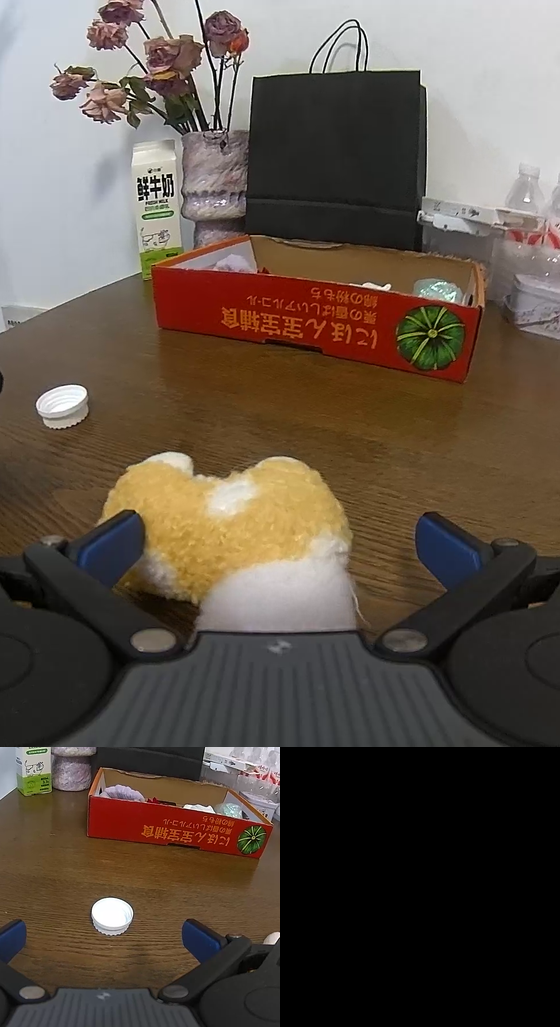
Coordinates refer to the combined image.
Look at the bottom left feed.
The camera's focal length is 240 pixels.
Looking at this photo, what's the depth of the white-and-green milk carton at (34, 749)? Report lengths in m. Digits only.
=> 0.497
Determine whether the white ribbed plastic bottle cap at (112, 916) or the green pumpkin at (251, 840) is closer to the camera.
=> white ribbed plastic bottle cap
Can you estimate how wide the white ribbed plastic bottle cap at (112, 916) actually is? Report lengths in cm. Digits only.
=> 4.1
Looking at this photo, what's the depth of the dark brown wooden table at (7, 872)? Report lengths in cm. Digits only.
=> 30.0
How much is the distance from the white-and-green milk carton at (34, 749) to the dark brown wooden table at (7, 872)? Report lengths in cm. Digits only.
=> 33.3
